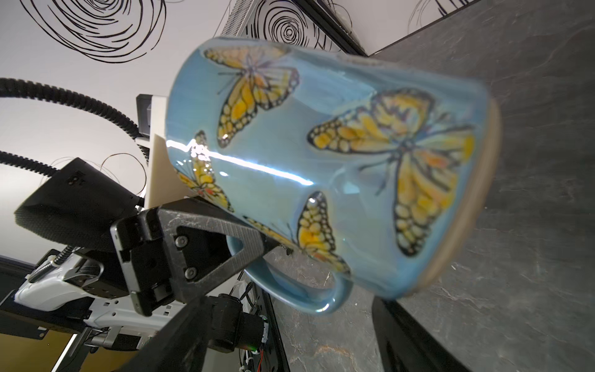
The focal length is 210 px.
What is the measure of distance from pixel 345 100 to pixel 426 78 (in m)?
0.03

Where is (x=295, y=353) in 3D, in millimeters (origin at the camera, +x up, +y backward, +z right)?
(-286, -377, 8)

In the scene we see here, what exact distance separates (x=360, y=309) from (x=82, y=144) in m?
0.76

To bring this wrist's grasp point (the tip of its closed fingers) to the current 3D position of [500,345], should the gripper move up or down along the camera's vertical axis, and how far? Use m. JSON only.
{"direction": "down", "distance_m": 0.079}

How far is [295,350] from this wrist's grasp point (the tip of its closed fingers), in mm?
368

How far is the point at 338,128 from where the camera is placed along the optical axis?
6.5 centimetres

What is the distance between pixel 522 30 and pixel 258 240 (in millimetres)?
436

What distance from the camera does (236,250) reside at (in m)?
0.13

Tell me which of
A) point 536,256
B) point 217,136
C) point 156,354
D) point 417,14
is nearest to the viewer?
point 156,354

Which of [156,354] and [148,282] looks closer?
[156,354]

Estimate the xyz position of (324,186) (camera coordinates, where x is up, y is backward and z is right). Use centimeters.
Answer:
(0.0, -6.6, 1.1)

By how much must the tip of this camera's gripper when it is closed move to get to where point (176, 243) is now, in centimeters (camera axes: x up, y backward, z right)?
(1.4, -4.4, -7.7)

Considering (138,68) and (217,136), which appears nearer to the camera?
(217,136)

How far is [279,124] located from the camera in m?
0.07

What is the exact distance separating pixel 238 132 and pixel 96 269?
0.827 ft

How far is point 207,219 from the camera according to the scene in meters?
0.13

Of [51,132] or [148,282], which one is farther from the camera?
[51,132]

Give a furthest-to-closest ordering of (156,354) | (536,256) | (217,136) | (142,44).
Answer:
(142,44), (536,256), (217,136), (156,354)

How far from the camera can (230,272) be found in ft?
0.43

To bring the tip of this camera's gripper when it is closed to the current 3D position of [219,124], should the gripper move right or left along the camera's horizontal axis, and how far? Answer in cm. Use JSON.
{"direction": "left", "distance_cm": 2.8}

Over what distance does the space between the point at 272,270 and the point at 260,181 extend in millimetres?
81

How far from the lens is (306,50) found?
8.0 centimetres

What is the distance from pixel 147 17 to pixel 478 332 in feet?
2.79

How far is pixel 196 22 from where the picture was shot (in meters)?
0.58

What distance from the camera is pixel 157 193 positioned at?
0.15 metres

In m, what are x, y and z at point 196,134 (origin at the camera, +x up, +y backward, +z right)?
(0.019, -0.084, -0.038)

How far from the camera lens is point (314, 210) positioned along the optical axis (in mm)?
69
